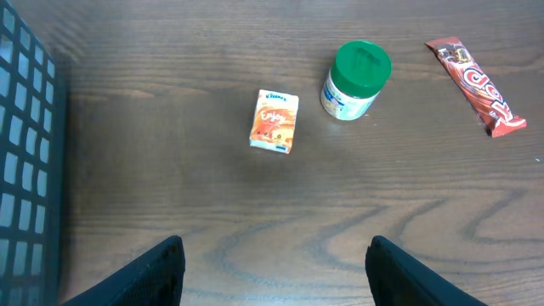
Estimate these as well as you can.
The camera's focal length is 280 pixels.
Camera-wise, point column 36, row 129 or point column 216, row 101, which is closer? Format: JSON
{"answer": "point column 36, row 129"}
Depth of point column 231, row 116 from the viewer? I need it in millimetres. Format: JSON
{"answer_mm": 372}
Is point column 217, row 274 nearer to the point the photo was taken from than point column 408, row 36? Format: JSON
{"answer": true}
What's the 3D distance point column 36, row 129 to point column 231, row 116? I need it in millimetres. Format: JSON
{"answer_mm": 207}
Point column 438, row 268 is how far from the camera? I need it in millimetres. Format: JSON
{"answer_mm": 315}
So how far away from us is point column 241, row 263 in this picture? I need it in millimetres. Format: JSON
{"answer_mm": 305}
